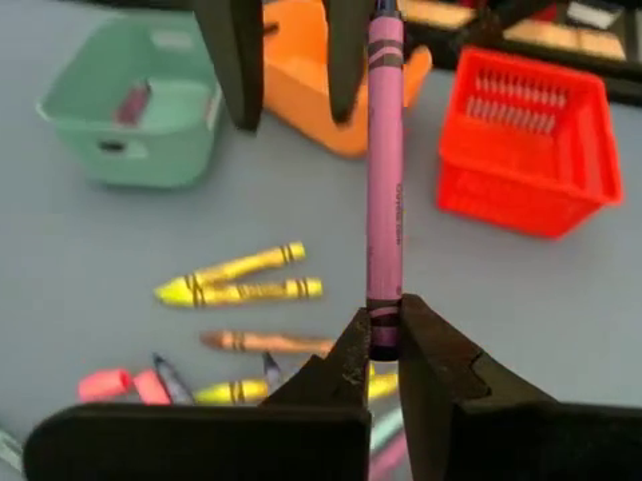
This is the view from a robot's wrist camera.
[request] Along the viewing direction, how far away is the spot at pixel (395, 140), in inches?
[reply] Approximately 4.0 in.
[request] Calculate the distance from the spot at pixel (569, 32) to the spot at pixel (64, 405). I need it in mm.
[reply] Straight line: 634 mm.
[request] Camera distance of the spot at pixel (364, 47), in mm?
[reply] It's roughly 119 mm from the lens.
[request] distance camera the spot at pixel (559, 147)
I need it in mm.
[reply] Approximately 361 mm.
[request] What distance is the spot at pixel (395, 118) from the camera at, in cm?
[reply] I'd say 10.2 cm.
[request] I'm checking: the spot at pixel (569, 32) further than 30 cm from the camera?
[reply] yes
